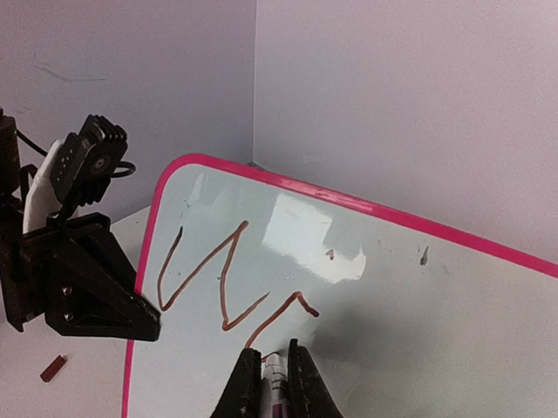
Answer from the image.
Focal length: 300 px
[INFO] nearest to cam (the point at [38, 358]|the point at [249, 335]): the point at [249, 335]
[INFO] depth of the point at [172, 254]: 6.3 inches
[INFO] which nearer the point at [77, 164] vs the point at [189, 50]: the point at [77, 164]
[INFO] depth to the point at [324, 43]: 18.1 inches
[INFO] line length the point at [324, 43] to the point at [172, 254]: 18.0 inches
